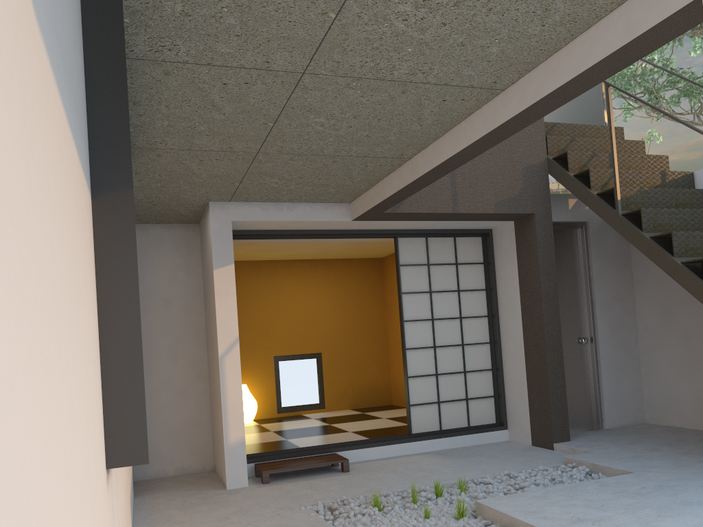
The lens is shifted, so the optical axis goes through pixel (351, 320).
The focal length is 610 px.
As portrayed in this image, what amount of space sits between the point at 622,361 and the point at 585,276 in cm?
89

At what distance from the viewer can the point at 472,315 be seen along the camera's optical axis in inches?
231

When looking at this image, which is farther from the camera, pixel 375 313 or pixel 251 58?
pixel 375 313

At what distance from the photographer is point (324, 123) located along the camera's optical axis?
315 cm

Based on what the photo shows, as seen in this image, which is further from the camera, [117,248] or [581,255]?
[581,255]

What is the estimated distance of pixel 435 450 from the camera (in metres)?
5.53

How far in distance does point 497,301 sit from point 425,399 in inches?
46.4

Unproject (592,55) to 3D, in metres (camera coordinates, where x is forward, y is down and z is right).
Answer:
(2.33, -1.02, 0.93)

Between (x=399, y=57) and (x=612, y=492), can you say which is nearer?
(x=399, y=57)

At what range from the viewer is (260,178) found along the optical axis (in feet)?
13.4

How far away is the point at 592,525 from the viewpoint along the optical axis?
2.98 metres

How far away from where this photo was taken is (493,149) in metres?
5.13

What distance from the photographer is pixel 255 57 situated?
2.39 m

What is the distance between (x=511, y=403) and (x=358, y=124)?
344 centimetres

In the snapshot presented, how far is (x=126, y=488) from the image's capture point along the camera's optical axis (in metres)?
3.04

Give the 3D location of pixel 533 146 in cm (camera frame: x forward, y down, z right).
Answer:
(527, -151, 158)

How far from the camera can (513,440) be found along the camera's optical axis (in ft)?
18.7

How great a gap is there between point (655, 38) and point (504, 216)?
3.14m

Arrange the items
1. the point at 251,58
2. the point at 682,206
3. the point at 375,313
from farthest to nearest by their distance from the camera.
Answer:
the point at 375,313 > the point at 682,206 > the point at 251,58

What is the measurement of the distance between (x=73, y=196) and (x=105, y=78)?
2.23 feet

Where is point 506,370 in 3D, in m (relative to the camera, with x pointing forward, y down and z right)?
(5.77, 0.47, 1.47)

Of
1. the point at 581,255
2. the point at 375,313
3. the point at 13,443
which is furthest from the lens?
the point at 375,313

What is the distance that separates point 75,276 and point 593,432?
537 centimetres
